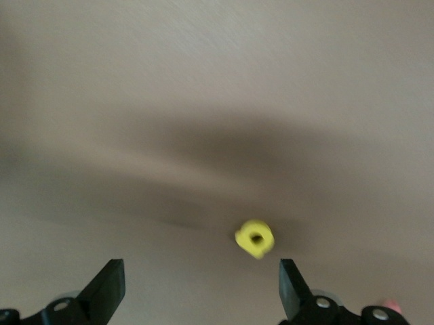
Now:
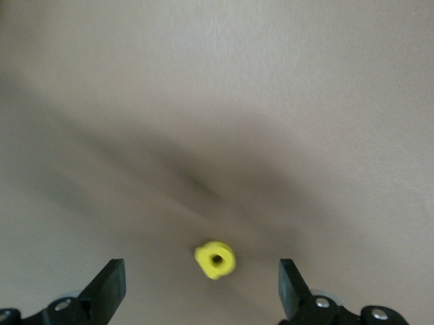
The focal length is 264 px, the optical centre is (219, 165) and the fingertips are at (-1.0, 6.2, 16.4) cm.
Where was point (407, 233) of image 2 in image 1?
out of view
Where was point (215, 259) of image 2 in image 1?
[255, 238]
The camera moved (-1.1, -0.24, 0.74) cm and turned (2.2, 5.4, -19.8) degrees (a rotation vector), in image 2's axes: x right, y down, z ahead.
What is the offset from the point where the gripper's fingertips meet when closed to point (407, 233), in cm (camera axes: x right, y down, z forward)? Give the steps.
Match in image 1: out of view, so can't triangulate
Depth ≈ 19.0 cm
Right of the camera ≈ 13.7 cm
Down from the camera ≈ 5.0 cm
Offset = (right, down, depth) - fingertips = (13.7, 5.0, 19.0) - (-1.0, 6.2, 16.4) = (14.7, -1.2, 2.6) cm
Between the fingers? no
